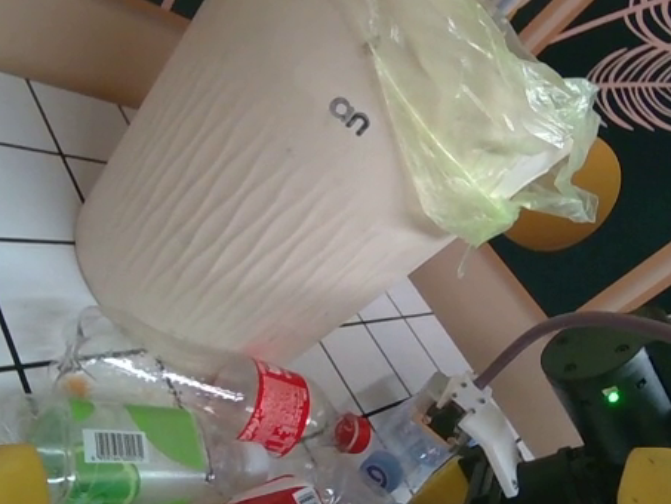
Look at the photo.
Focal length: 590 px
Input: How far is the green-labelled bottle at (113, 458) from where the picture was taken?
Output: About 10.9 inches from the camera.
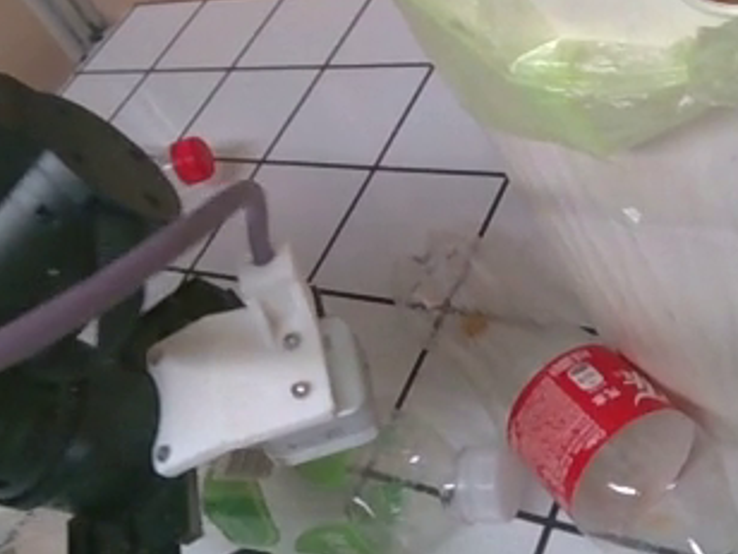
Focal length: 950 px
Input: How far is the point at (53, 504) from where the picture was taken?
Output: About 12.6 inches from the camera.
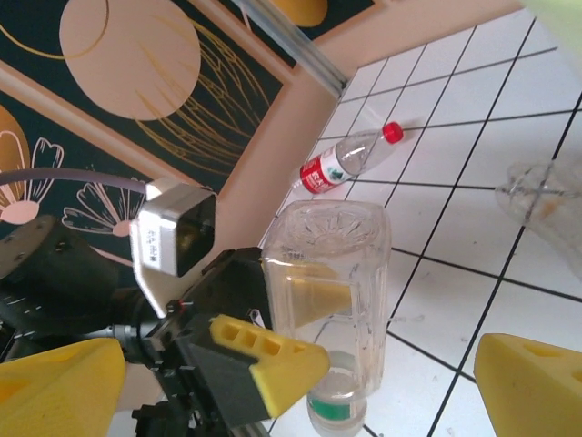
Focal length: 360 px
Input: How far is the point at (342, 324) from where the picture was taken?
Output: About 7.1 inches from the camera.
